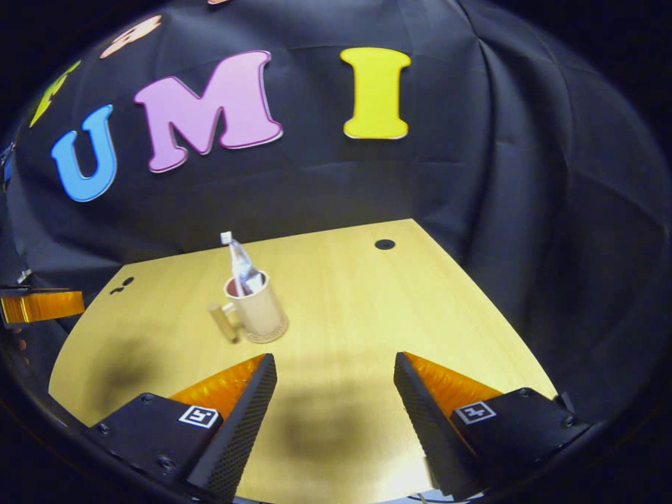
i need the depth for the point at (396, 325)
0.371 m
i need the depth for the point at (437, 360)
0.293 m
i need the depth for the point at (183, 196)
0.549 m
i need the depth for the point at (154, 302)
0.460 m
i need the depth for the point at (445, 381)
0.097 m
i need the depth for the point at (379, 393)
0.262 m
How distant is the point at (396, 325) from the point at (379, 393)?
0.138 m
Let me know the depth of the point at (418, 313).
0.385 m
